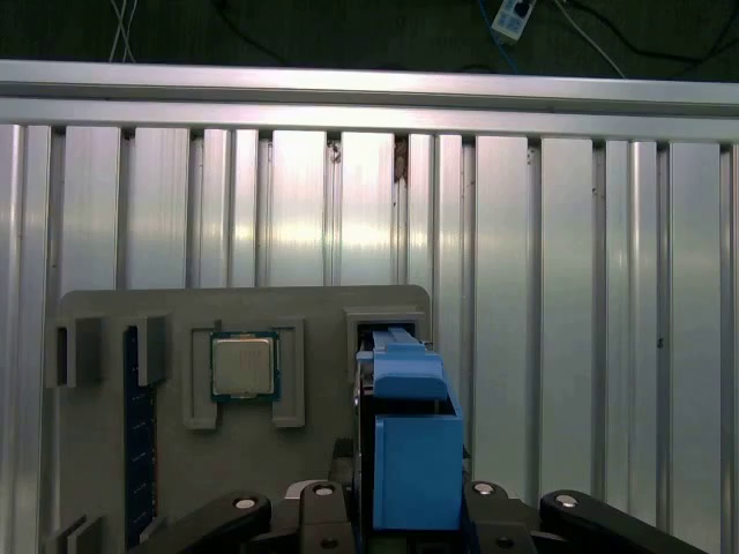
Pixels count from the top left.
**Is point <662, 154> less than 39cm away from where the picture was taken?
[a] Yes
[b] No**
[a]

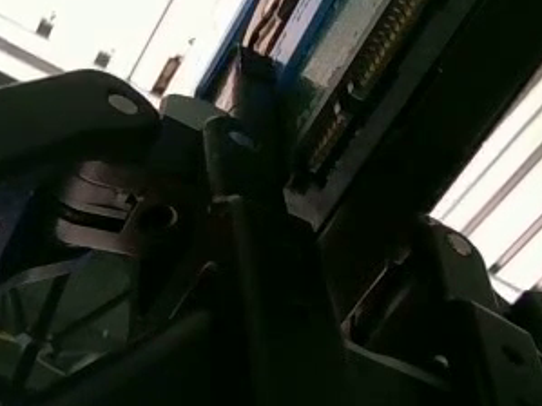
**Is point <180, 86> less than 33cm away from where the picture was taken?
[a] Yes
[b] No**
[b]

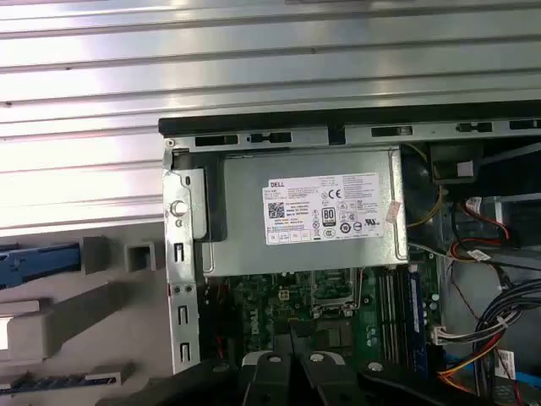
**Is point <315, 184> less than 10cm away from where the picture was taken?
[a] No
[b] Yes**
[a]

